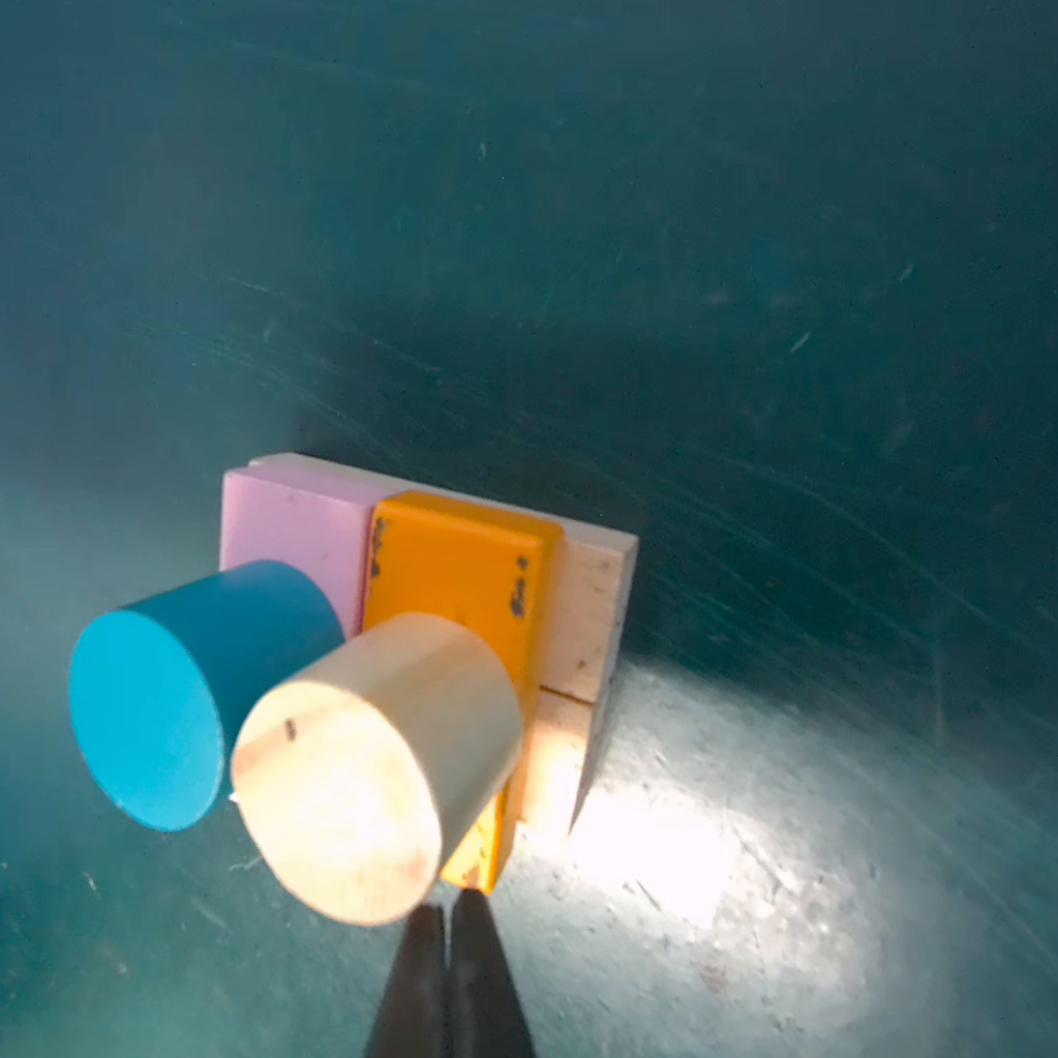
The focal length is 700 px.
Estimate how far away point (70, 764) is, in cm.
20.2
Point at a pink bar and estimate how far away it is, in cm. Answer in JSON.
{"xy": [295, 513], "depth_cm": 11.6}
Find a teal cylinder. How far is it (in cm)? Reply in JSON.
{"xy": [178, 659], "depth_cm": 9.0}
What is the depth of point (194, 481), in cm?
16.2
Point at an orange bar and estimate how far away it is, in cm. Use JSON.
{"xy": [460, 560], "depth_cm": 10.5}
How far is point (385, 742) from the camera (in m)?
0.079
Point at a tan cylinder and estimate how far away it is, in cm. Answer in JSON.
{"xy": [378, 746], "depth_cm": 7.9}
